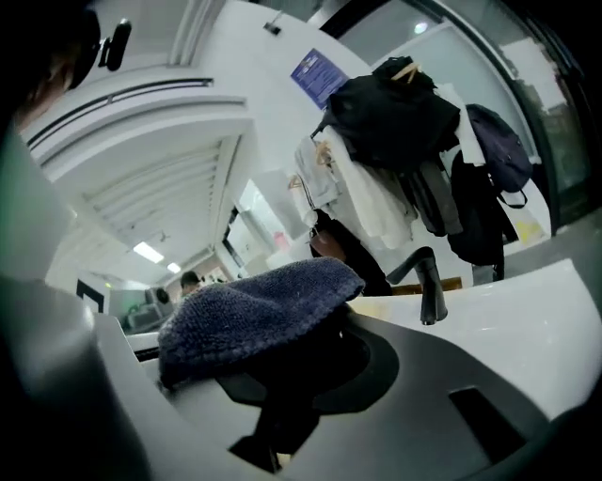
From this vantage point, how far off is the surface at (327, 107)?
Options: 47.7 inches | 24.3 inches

24.3 inches

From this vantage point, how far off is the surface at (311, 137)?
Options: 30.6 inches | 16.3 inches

30.6 inches

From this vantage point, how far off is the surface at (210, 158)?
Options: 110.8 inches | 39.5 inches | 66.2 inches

66.2 inches

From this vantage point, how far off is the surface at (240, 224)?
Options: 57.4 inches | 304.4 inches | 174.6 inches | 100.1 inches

57.4 inches

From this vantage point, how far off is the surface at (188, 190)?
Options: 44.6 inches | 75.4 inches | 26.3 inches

75.4 inches

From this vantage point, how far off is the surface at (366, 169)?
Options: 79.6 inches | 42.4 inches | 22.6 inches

22.6 inches

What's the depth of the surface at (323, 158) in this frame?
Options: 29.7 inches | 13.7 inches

29.7 inches

